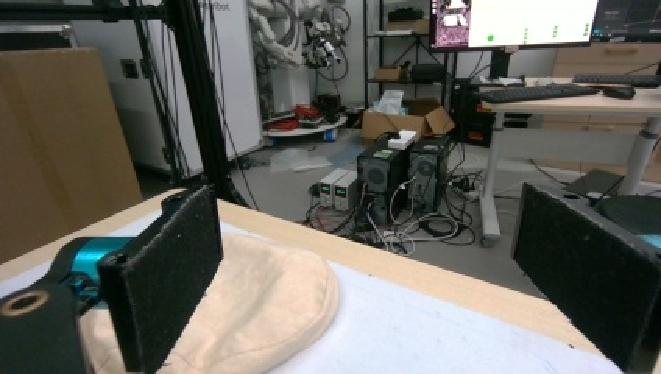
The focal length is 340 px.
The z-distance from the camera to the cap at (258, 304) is 32 cm.
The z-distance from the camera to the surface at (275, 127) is 297 cm.
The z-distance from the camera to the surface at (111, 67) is 205 cm.
